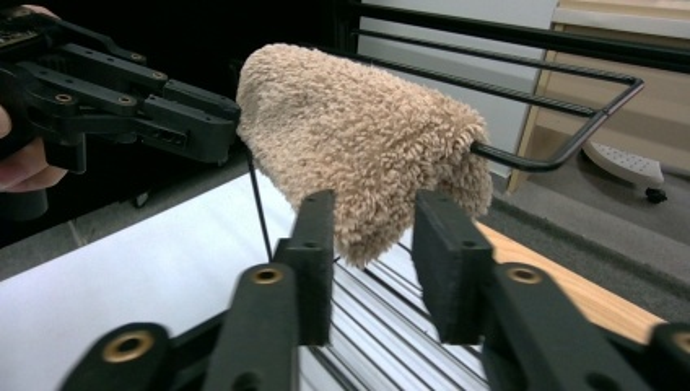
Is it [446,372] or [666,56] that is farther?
[666,56]

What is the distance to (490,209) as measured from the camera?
1433mm

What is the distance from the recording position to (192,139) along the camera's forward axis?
0.18 metres

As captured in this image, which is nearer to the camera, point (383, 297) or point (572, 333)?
point (572, 333)

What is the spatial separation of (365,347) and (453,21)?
99.7 centimetres

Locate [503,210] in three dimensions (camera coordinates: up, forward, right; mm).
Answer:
(-64, 1427, 644)

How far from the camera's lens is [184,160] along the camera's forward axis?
1610mm

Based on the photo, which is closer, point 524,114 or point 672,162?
point 672,162

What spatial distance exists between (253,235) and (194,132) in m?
0.31

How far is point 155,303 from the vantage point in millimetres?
390

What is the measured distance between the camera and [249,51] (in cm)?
142.6

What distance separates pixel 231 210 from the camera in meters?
0.52

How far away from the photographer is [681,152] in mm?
1051

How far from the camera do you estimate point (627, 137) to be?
113.3 centimetres

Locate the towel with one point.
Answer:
(365, 129)

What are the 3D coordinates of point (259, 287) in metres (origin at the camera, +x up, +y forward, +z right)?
(-0.016, 0.063, -0.015)

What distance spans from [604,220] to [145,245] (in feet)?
5.09

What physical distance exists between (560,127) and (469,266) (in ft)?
4.72
